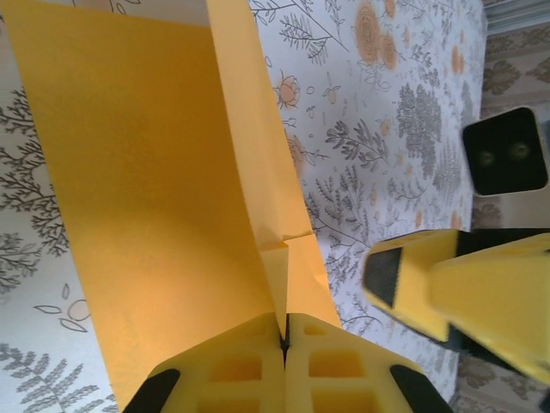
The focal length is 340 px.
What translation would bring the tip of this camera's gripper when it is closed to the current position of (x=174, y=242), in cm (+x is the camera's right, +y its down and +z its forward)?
(-4.4, -2.0, 4.3)

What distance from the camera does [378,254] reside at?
153mm

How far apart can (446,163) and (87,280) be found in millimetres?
472

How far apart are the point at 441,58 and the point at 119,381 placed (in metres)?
0.47

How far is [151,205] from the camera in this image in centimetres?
12.9

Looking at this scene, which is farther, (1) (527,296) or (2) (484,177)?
(2) (484,177)

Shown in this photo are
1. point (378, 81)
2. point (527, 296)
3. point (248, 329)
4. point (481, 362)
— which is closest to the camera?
point (248, 329)

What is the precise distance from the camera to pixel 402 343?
371 mm

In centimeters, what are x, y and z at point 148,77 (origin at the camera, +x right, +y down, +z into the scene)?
(-4.9, -4.8, 12.5)

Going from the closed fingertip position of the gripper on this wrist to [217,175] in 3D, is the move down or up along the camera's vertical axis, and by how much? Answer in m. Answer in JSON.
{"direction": "up", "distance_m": 0.049}

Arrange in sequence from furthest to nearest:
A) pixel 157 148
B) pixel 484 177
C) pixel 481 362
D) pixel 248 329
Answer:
pixel 481 362
pixel 484 177
pixel 157 148
pixel 248 329

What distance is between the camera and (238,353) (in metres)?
0.07

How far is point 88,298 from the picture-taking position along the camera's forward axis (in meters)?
0.11

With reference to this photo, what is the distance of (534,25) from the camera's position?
62.6 centimetres

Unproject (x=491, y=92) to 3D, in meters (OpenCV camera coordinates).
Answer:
(0.424, -0.227, 0.656)

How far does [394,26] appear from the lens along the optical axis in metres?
0.30

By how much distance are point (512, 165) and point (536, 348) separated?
0.10 metres

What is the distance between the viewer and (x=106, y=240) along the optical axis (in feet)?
0.39

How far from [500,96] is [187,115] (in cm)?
71.5

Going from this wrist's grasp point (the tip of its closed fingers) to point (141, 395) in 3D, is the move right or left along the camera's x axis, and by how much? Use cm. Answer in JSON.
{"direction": "left", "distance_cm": 2.5}

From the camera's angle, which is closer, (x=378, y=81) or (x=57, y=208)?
(x=57, y=208)

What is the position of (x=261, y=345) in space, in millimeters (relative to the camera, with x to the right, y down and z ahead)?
(-3, 30, 72)

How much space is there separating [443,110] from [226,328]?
0.41 m

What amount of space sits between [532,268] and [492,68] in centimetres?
72.4

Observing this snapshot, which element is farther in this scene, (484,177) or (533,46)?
(533,46)

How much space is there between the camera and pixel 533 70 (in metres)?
0.62

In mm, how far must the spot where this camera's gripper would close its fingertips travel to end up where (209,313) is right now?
70
